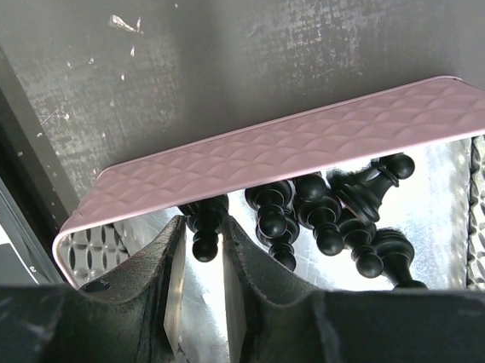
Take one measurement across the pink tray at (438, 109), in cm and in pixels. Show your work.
Real size ≈ 15.9 cm
Edges: (54, 240), (470, 85)
Size in pixels = √((470 - 54)² + (240 - 85)²) = 444 px
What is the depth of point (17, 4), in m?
0.130
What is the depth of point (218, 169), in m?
0.119
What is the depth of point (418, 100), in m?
0.119
